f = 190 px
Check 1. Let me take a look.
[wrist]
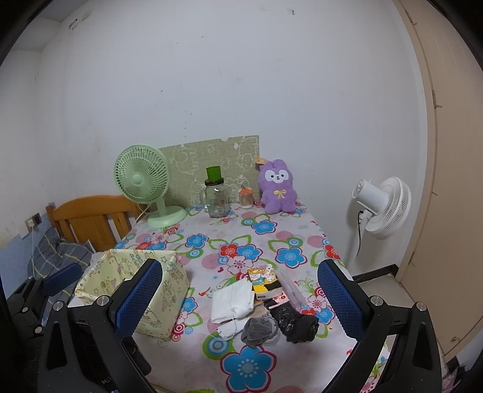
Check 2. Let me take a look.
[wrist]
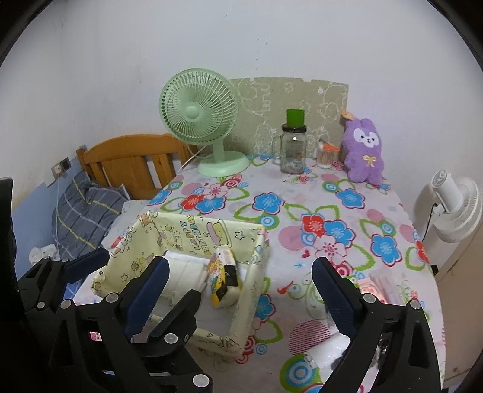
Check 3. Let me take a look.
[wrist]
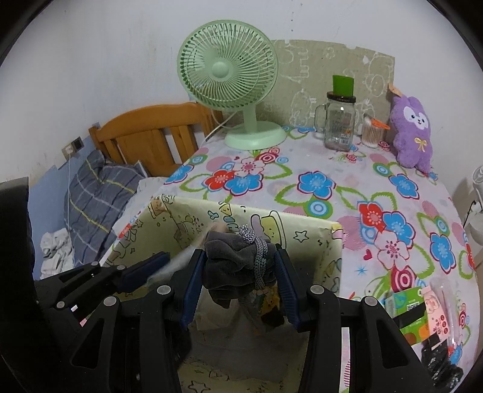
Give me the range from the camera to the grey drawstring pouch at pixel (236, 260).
10.5 centimetres
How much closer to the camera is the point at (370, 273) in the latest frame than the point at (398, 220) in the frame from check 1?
33.5 centimetres
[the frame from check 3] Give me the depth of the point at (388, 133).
39.4 centimetres
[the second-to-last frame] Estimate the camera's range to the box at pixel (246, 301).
16.0 centimetres
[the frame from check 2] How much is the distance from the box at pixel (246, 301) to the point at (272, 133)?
58.2 centimetres
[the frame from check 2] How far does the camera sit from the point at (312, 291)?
24.8 centimetres
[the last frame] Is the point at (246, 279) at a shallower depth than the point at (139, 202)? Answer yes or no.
yes
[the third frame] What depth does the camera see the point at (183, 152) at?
74.8 centimetres
